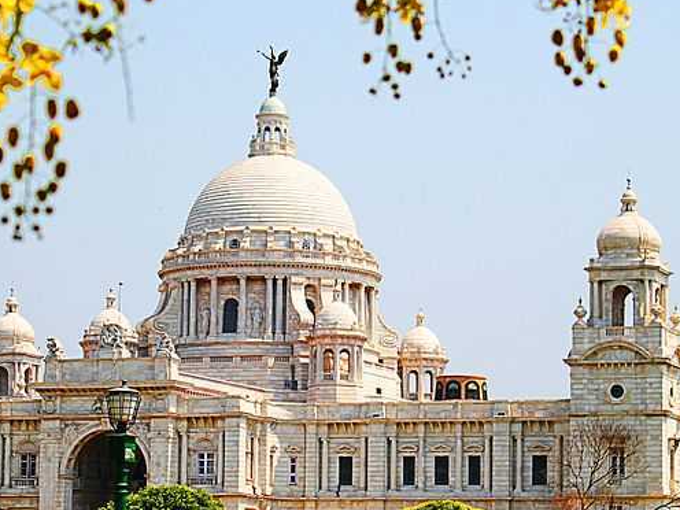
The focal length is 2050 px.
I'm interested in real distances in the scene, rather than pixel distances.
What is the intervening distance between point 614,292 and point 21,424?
23669mm

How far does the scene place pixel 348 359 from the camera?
261ft

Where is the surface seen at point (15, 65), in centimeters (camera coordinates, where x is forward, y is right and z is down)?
(526, -83, -49)

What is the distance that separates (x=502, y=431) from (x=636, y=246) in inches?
371

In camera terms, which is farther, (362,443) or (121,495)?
(362,443)

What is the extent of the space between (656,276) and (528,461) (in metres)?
8.72

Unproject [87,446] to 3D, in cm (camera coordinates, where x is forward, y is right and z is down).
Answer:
(7688, -951, 719)

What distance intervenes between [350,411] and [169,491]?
20409 millimetres

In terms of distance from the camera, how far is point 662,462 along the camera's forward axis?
69675 mm

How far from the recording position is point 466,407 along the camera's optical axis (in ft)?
246

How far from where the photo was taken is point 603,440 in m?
70.5

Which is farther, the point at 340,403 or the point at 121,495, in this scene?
the point at 340,403

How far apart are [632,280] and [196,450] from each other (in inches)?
656

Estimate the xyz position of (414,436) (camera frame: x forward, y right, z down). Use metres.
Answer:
(75.83, 2.76, 6.72)

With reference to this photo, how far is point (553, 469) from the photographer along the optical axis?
73.2 metres

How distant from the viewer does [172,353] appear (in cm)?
7431

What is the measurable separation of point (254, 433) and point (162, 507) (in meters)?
18.6

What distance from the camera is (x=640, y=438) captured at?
7000cm

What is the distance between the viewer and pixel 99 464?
255ft

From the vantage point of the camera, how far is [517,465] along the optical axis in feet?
242
